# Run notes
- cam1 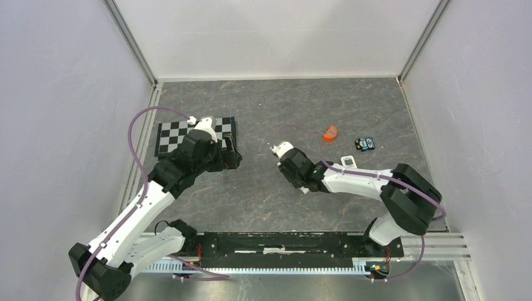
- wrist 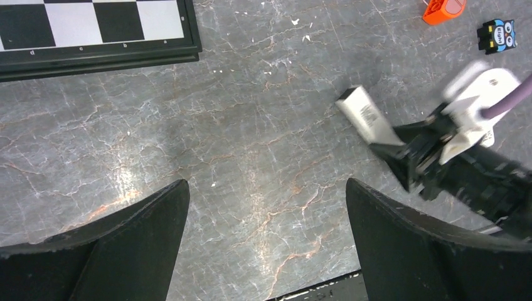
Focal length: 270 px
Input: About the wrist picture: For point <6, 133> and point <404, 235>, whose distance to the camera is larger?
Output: point <6, 133>
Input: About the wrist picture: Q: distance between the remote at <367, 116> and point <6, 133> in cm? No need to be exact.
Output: 38
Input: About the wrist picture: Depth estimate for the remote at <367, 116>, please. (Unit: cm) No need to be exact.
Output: 34
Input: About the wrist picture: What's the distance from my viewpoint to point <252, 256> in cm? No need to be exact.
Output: 34
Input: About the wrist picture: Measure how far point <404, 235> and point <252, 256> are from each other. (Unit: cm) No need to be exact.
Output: 28
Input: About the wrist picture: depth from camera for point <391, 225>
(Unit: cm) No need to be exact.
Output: 9
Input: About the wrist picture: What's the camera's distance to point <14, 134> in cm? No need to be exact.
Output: 25
